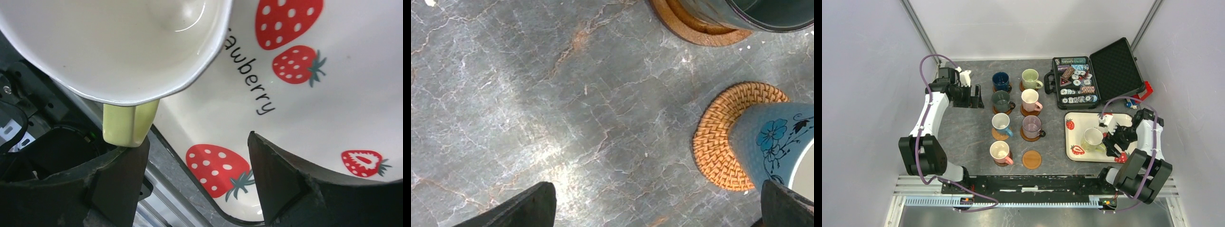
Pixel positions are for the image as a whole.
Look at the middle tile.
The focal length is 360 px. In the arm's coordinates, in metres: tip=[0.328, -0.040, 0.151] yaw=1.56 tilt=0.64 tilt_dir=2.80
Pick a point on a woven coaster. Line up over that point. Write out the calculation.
Woven coaster: at (722, 143)
Spot straight below the gripper: (614, 118)
Offset right in the picture ≈ 0.091 m
Offset up in the picture ≈ -0.027 m
Picture right, in the arm's axes = (cos(yaw), sin(yaw)) = (cos(1.56), sin(1.56)) = (0.011, 1.000)
Picture up, in the arm's axes = (-sin(yaw), cos(yaw)) = (-1.000, 0.011)
Move = offset right × picture right + offset up × picture up = 0.091 × (0.011, 1.000) + (-0.027) × (-1.000, 0.011) = (0.028, 0.091) m
New position = tip + move = (0.328, -0.040) + (0.028, 0.091) = (0.356, 0.051) m
Length of the move = √(0.028² + 0.091²) = 0.095 m
Already lined up (within 0.02 m)? 0.095 ≥ 0.02, so no
